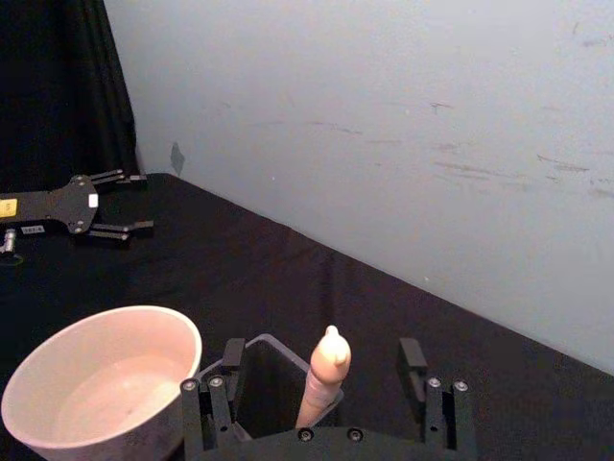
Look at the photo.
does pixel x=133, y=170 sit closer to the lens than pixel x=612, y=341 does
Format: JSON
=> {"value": false}
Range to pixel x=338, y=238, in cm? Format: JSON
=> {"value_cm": 55.5}
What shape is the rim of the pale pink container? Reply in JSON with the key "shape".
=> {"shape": "round"}
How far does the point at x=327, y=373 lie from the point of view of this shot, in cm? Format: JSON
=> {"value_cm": 16.2}
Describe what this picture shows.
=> A robot gripper's view of a black-covered table with a pale pink bowl, a dark open container, an upright beige object with a rounded, nubbed top, and another black gripper near a scuffed grey wall.
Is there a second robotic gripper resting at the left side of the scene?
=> Yes, there is.
